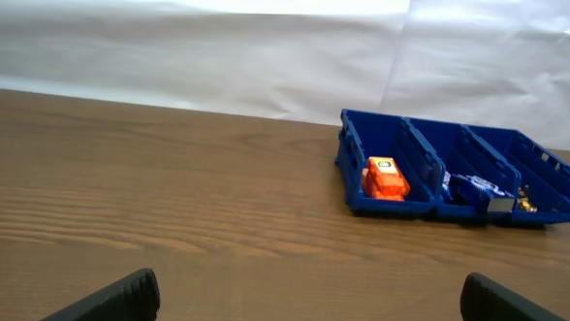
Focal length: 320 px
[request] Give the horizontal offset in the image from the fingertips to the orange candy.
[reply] 8.0 centimeters right
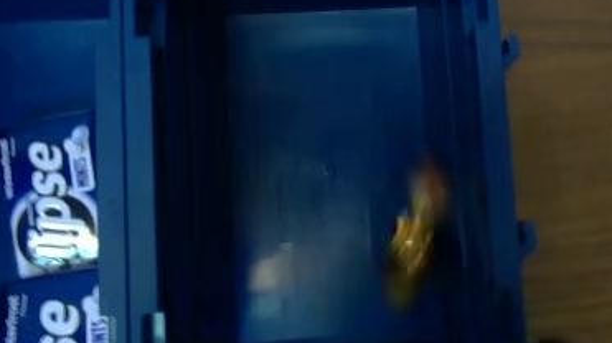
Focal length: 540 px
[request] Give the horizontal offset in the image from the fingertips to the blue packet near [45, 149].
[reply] 11.6 centimeters left
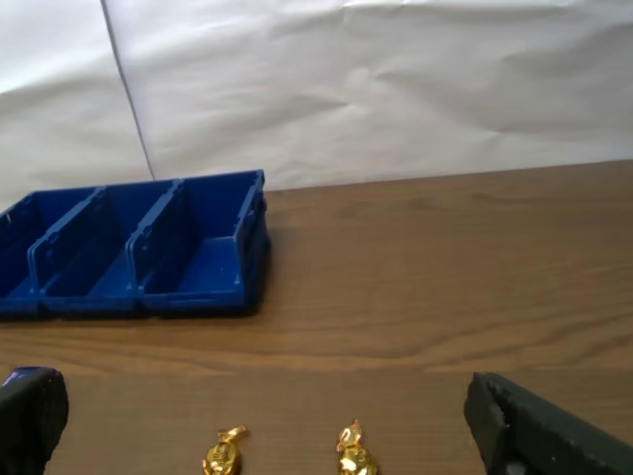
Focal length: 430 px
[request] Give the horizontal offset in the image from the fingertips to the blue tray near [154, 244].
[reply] 11.3 centimeters left
